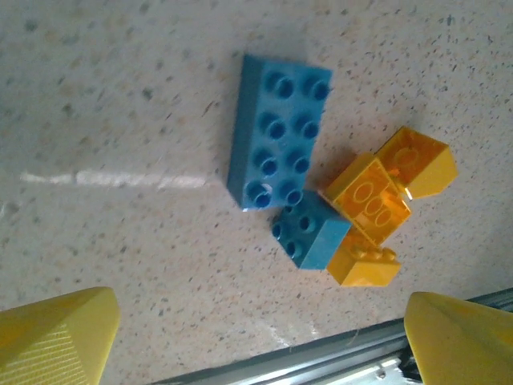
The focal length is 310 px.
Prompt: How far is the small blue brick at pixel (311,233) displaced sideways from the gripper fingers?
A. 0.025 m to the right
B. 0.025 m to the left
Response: A

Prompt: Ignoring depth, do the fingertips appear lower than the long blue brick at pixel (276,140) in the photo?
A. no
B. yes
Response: B

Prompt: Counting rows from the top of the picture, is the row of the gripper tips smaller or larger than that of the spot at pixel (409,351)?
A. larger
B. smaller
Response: B

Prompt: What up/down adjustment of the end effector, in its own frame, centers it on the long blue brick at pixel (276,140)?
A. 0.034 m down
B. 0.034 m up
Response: B

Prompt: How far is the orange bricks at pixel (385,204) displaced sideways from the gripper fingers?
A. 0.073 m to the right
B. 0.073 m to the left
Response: A

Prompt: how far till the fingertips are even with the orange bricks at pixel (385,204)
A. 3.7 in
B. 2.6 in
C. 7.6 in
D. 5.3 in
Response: A

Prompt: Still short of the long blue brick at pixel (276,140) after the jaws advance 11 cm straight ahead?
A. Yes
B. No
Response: B

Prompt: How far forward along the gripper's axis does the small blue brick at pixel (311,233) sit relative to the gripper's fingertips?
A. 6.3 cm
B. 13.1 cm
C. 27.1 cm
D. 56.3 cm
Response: A

